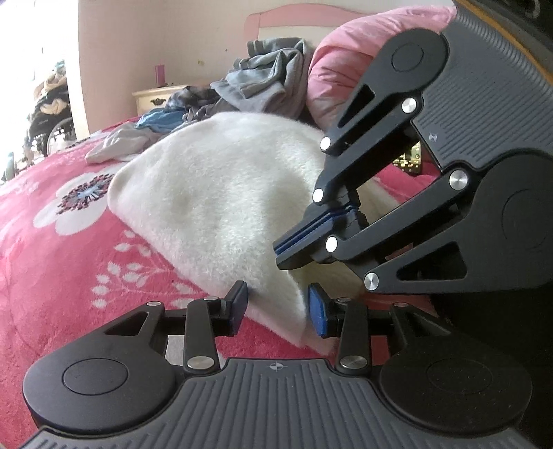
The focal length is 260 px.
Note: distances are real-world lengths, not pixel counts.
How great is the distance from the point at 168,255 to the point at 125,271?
0.206ft

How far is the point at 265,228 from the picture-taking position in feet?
0.615

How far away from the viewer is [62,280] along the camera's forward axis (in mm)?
198

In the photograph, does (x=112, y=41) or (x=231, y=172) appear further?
(x=112, y=41)

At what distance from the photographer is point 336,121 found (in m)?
0.122

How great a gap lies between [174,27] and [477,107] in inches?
85.00

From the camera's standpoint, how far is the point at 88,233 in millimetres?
262

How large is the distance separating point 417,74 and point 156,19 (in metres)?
2.179

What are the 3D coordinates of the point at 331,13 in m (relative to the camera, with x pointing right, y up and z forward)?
(0.289, 1.163, 1.032)

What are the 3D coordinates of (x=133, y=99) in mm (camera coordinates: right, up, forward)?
(-1045, 923, 1496)

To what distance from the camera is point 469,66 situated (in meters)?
0.064

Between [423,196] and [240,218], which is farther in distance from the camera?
[240,218]

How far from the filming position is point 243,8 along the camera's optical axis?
119.4 centimetres

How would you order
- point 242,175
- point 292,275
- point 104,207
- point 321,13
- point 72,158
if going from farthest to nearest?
point 321,13 > point 72,158 > point 104,207 > point 242,175 > point 292,275

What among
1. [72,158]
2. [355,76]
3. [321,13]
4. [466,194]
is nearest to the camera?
[466,194]

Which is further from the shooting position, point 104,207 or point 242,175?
point 104,207

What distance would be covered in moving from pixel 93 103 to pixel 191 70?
29.91 inches

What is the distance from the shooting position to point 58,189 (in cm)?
37.6

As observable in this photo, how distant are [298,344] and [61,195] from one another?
0.483 metres

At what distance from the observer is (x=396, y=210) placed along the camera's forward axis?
88 mm

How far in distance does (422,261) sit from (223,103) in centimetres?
56.7

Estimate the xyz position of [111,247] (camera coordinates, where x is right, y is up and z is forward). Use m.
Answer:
(-0.184, -0.022, 0.242)

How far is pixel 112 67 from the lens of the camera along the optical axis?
1.260 m
